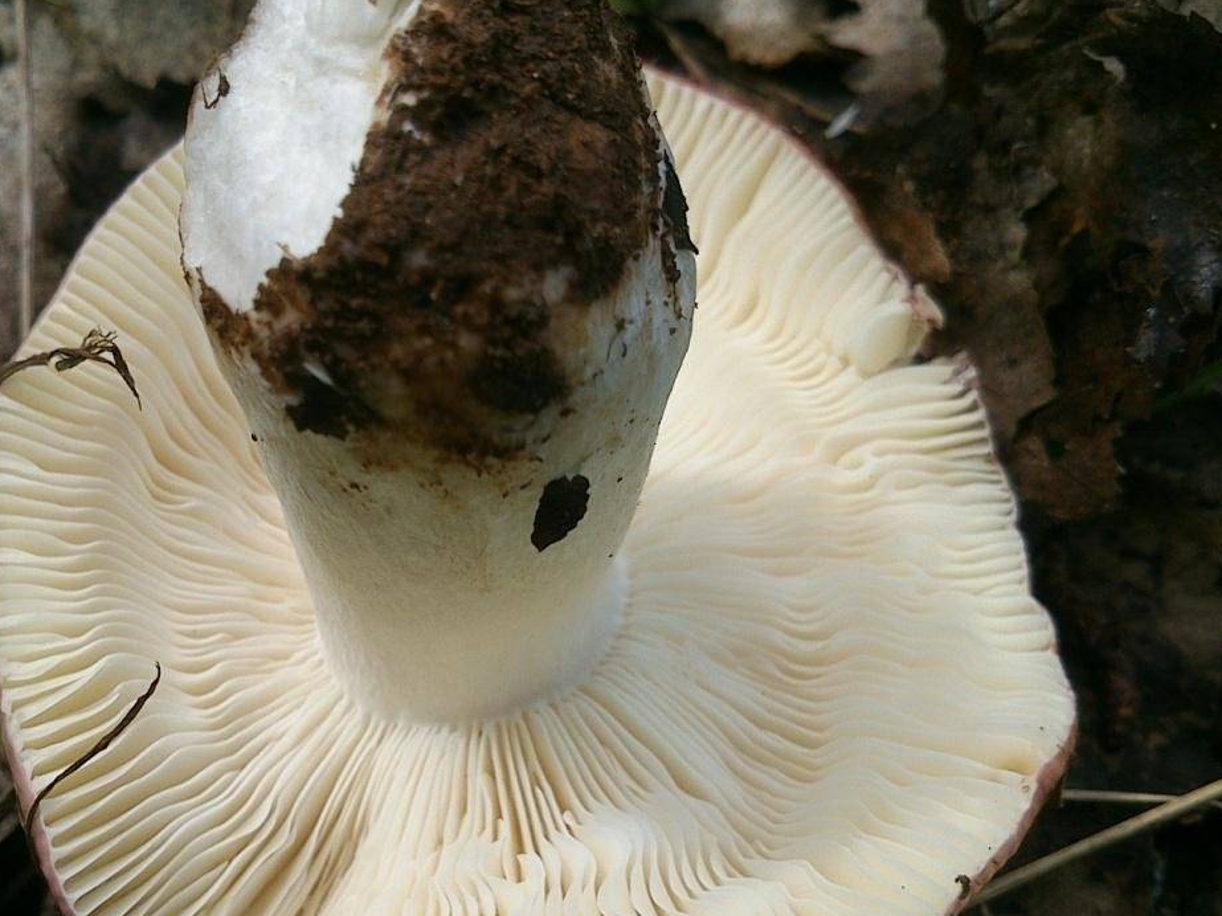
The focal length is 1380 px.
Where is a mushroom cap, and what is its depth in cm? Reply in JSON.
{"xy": [587, 804], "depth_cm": 11.3}
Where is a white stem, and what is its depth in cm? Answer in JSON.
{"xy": [478, 534], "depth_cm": 9.5}
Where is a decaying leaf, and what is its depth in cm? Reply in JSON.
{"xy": [1050, 192], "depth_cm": 14.1}
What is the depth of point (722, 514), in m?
0.128
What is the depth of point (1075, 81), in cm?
13.9
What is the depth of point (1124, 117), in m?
0.136
